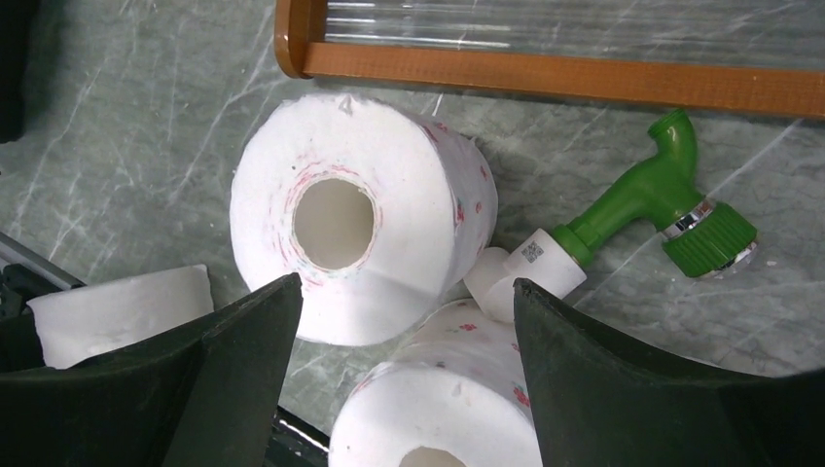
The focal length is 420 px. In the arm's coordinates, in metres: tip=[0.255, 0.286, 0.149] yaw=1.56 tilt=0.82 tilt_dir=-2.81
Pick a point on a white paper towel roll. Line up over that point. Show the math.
White paper towel roll: pixel (365, 201)
Going straight down, the gripper lands at: (424, 272)
Gap right in the image ~ -0.027 m
Gap up in the image ~ 0.029 m
Image right, in the arm's axes = (cos(yaw), sin(yaw)) = (cos(1.56), sin(1.56)) = (0.011, 1.000)
Image up, in the arm's axes = (-sin(yaw), cos(yaw)) = (-1.000, 0.011)
Move = gap right * image right + gap up * image up = -0.027 * (0.011, 1.000) + 0.029 * (-1.000, 0.011) = (-0.029, -0.027) m
Goal = tip + move = (0.255, 0.286) + (-0.029, -0.027) = (0.226, 0.259) m
Length of the move = sqrt((-0.029)**2 + (-0.027)**2) = 0.040 m
Lined up to begin with (within 0.02 m)? 0.040 >= 0.02, so no
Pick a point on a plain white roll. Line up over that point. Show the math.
Plain white roll: pixel (98, 318)
Going straight down, the gripper lands at: (424, 272)
Gap right in the image ~ -0.234 m
Gap up in the image ~ -0.051 m
Image right, in the arm's axes = (cos(yaw), sin(yaw)) = (cos(1.56), sin(1.56)) = (0.011, 1.000)
Image up, in the arm's axes = (-sin(yaw), cos(yaw)) = (-1.000, 0.011)
Move = gap right * image right + gap up * image up = -0.234 * (0.011, 1.000) + (-0.051) * (-1.000, 0.011) = (0.048, -0.235) m
Goal = tip + move = (0.255, 0.286) + (0.048, -0.235) = (0.303, 0.051) m
Length of the move = sqrt(0.048**2 + (-0.235)**2) = 0.240 m
Lined up to begin with (within 0.02 m)? 0.240 >= 0.02, so no
